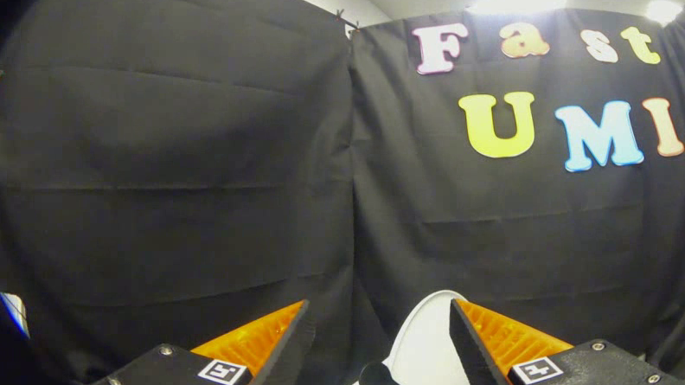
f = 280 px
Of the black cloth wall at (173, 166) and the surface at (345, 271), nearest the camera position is the black cloth wall at (173, 166).
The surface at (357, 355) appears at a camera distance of 1047 mm.
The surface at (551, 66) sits 892 mm from the camera.
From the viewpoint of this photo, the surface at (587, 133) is 809 mm away.
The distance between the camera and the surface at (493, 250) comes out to 971 mm.
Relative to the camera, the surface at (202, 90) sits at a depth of 760 mm.
